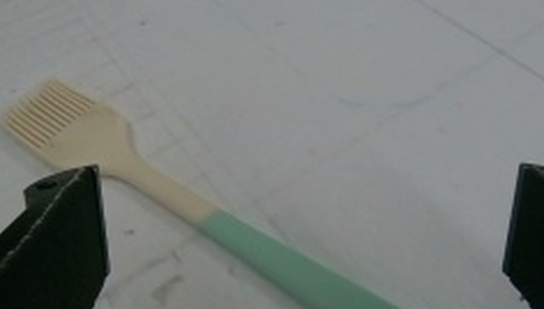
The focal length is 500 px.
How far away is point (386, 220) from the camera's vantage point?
161 mm

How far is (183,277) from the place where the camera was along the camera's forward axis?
0.151 meters

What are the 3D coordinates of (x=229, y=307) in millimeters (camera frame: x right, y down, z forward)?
(-12, 45, 144)

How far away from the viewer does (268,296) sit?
0.146m

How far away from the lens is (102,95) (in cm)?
20.4

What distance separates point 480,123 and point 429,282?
69 mm

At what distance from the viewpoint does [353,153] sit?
0.179 metres

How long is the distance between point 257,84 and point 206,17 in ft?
0.172

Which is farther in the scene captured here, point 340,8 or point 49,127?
point 340,8

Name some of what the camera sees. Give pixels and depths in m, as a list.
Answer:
- brush (284,277): 0.148 m

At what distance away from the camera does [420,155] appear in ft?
0.583

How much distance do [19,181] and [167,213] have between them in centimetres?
5.8

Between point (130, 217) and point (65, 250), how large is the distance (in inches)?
3.30

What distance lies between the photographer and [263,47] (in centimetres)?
21.9

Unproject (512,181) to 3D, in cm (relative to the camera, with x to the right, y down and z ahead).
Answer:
(8.0, 0.9, 16.9)

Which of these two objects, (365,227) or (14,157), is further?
(14,157)

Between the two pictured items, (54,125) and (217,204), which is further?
(54,125)

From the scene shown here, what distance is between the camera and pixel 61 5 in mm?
246
